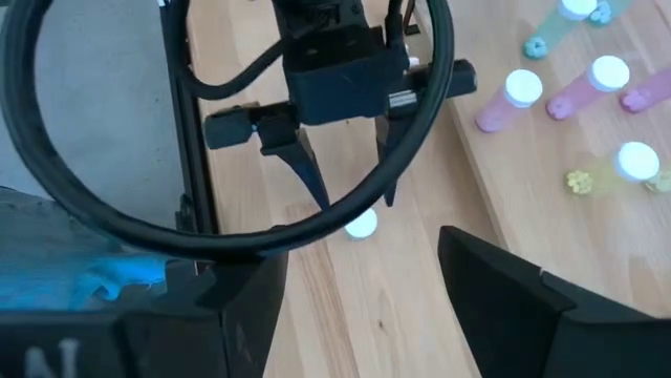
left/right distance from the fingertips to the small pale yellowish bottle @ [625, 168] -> right 7.4 inches
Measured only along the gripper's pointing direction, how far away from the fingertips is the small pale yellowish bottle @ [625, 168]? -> 4.9 inches
